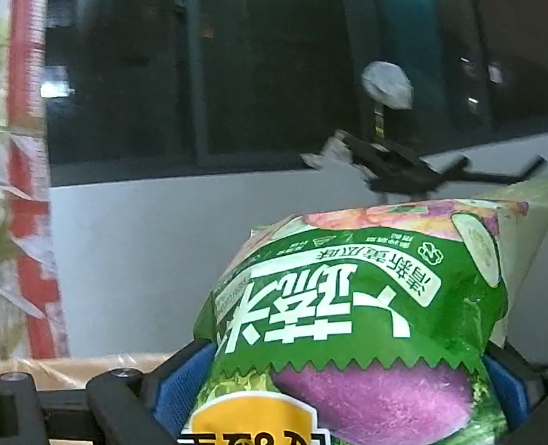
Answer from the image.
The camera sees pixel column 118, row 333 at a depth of 1.3 meters.
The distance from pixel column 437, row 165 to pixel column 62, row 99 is 1.2 meters.
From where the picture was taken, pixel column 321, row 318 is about 0.1 meters away.
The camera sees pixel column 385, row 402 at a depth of 0.1 meters.
